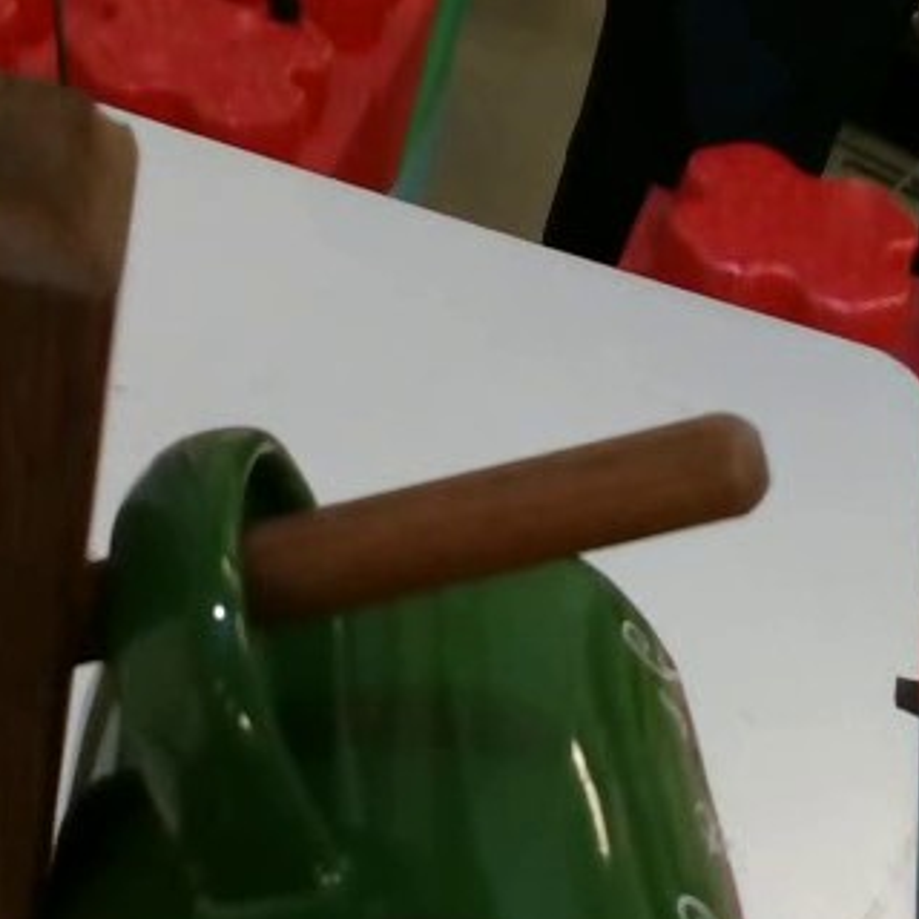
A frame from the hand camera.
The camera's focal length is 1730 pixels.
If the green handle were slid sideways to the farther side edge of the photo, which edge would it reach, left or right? right
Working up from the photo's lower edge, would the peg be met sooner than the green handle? no
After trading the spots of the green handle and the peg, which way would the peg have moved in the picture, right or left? left
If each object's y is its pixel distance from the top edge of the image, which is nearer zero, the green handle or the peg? the peg
